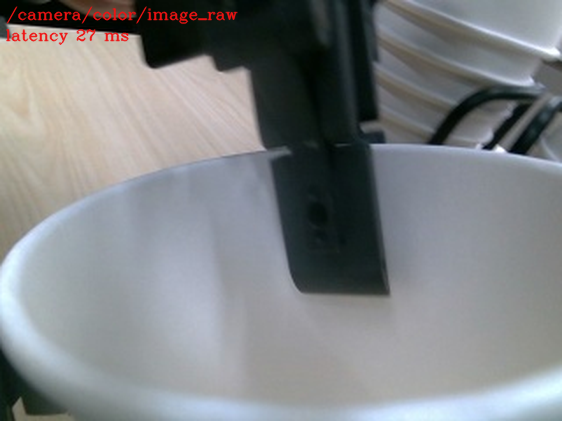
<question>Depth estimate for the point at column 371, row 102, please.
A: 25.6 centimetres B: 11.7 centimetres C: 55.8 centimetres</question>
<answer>B</answer>
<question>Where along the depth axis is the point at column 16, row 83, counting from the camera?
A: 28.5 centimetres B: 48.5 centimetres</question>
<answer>A</answer>
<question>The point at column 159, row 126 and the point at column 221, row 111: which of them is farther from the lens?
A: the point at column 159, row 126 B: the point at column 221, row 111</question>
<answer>B</answer>
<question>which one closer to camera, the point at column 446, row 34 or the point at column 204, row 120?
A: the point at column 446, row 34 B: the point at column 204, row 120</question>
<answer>A</answer>
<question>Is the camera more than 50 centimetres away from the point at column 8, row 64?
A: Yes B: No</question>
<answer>B</answer>
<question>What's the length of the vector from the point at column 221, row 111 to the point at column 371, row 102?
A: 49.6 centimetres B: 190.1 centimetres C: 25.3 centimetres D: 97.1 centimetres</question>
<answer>C</answer>
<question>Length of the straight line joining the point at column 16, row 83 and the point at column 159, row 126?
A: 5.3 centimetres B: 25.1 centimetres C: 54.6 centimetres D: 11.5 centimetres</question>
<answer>D</answer>
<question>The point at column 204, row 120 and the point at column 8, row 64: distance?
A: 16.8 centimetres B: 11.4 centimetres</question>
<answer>A</answer>
